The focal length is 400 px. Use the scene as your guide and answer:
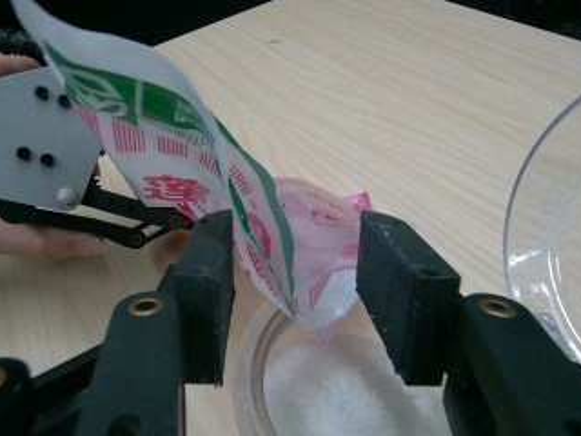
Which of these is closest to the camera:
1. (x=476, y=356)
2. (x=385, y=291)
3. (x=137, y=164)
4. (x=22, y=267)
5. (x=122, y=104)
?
(x=476, y=356)

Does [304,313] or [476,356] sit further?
[304,313]

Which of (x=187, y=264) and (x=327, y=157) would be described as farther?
(x=327, y=157)

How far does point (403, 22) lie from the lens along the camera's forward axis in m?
0.482

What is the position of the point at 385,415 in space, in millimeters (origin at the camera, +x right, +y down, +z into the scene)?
(46, 95, 193)

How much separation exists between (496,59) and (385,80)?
0.382 ft

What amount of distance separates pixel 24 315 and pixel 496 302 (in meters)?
0.280

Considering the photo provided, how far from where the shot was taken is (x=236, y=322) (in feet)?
0.777

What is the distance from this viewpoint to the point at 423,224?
27.7 centimetres

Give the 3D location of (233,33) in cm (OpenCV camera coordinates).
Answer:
(-7.4, -23.8, 50.3)

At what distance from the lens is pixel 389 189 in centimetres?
30.1

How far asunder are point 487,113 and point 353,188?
0.490ft

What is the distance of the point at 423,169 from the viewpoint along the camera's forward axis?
12.29 inches

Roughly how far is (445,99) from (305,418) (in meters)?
0.305

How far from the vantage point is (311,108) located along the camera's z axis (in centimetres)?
37.9

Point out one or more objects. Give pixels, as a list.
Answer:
- clear lid (576, 226)
- pink-printed plastic pouch (242, 206)

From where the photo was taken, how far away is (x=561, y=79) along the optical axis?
38.1 cm

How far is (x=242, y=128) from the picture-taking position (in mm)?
365
